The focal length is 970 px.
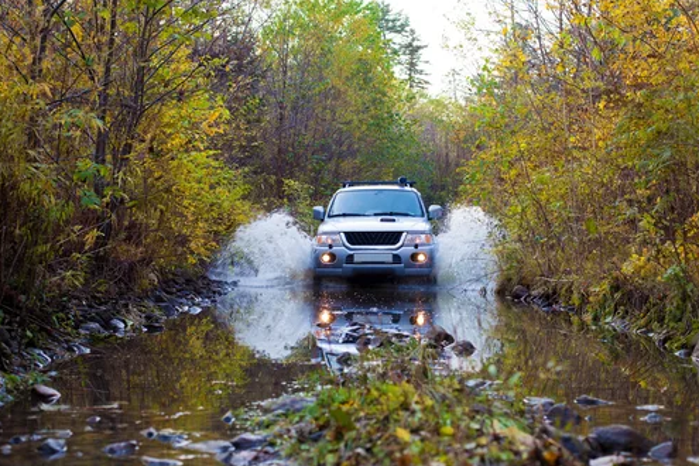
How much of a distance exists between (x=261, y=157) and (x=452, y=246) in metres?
11.3

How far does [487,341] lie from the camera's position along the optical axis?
9.48 m

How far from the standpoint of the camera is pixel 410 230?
16185 mm

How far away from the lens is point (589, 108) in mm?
12074

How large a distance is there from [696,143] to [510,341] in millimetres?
3195

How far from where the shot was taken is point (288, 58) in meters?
32.7

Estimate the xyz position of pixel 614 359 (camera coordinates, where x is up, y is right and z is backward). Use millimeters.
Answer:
(-1106, 2322, -8412)

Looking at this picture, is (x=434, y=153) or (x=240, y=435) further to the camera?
(x=434, y=153)

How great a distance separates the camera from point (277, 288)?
1836 centimetres

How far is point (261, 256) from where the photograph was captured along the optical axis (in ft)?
66.1

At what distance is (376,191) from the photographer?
17651 mm

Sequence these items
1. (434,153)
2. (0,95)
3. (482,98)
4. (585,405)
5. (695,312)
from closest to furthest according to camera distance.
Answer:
(585,405)
(0,95)
(695,312)
(482,98)
(434,153)

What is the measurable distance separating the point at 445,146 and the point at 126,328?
3223 centimetres

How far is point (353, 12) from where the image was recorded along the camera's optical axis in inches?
1483

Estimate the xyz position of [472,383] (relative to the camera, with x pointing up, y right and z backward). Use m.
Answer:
(-0.95, 0.77, -6.07)

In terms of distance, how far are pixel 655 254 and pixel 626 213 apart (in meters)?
0.55

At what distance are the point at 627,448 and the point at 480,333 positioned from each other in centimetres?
554

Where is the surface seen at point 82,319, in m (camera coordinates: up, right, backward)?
(-0.90, -2.77, -10.11)

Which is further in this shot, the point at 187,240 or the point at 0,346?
the point at 187,240

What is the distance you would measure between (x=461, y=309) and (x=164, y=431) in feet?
28.4

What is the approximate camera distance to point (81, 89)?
946 centimetres

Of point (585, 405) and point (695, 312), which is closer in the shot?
point (585, 405)

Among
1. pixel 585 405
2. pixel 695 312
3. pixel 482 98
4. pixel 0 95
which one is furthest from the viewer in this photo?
pixel 482 98
